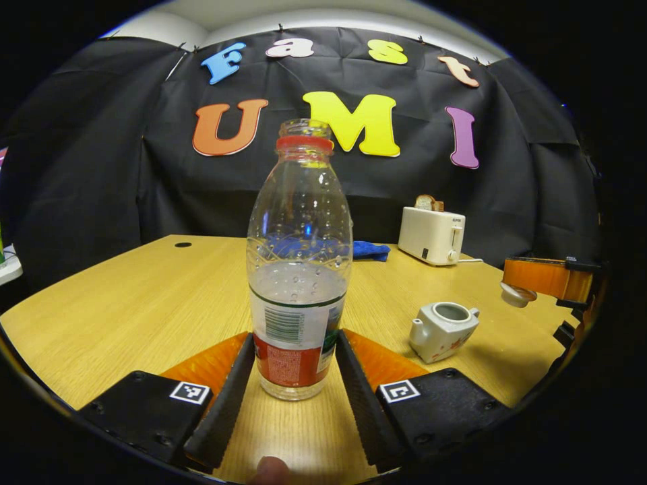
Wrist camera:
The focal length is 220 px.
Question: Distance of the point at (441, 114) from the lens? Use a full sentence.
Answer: The point at (441, 114) sits 23.2 in from the camera.

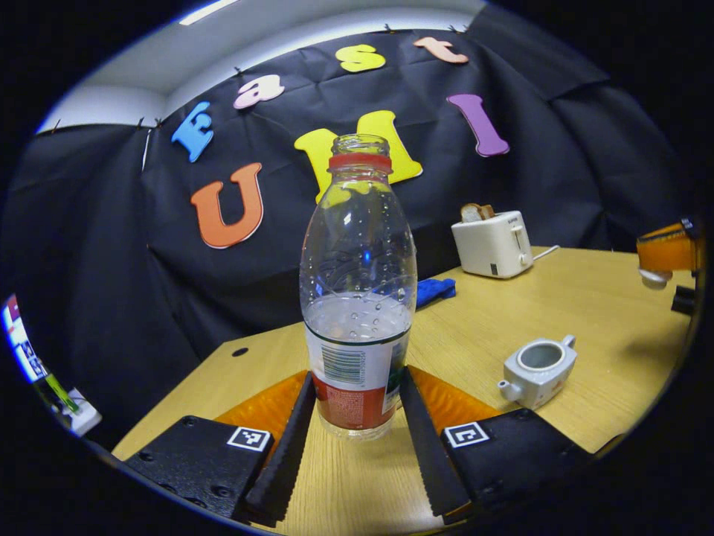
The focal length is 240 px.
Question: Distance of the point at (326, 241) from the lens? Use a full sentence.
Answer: The point at (326, 241) sits 3.6 in from the camera.

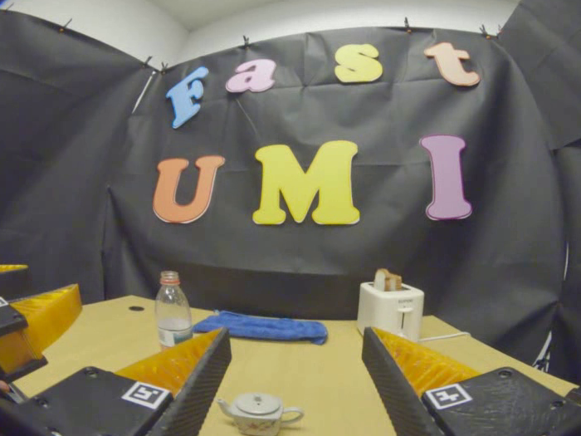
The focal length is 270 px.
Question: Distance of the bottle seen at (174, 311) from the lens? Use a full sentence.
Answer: The bottle seen at (174, 311) sits 14.5 in from the camera.

